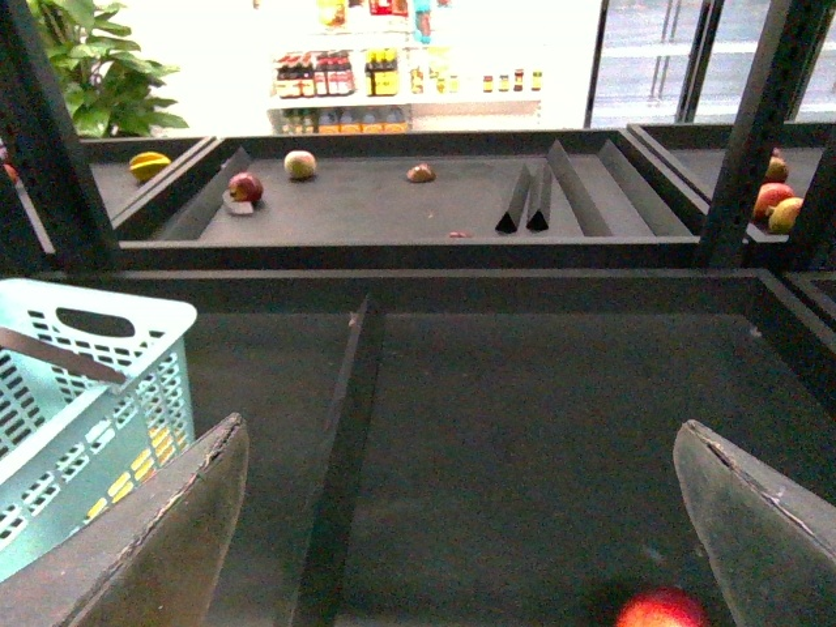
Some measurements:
1. Figure out the three-component gripper-frame offset to the basket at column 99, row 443. Measure in cm.
27.5 cm to the left / 23.6 cm down / 24.5 cm forward
